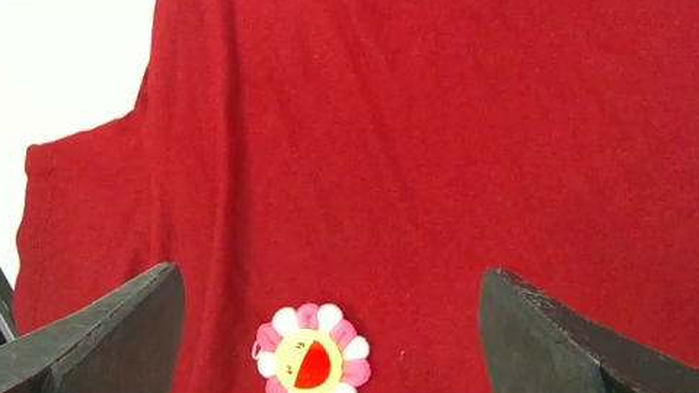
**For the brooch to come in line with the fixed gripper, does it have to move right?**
yes

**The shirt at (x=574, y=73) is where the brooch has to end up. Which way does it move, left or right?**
right

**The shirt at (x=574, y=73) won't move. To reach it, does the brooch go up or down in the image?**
up

